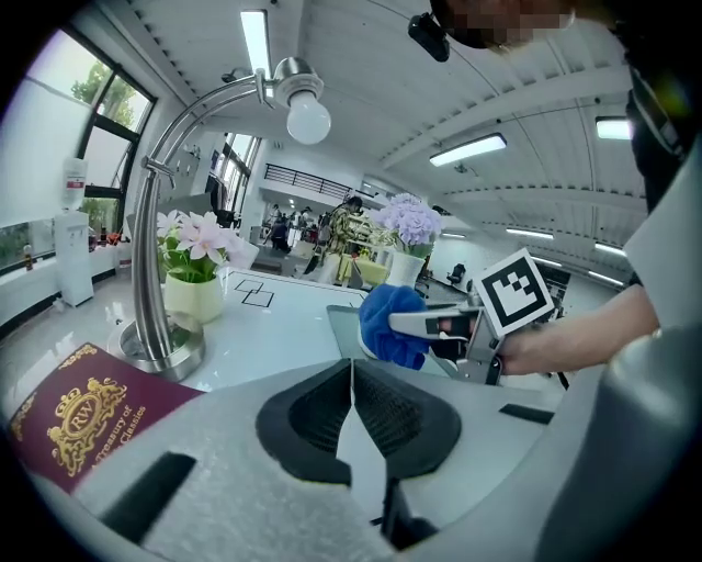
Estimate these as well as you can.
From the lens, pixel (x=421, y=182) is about 3.42 m away.
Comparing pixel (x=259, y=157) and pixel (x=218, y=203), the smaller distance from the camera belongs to pixel (x=218, y=203).
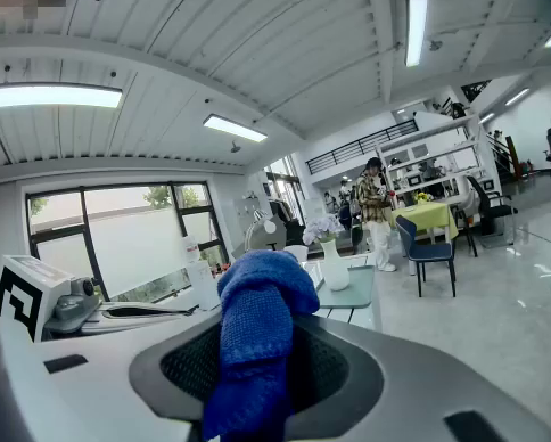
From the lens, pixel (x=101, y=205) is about 1.99 m away.
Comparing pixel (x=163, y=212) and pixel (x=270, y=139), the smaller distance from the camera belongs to pixel (x=163, y=212).
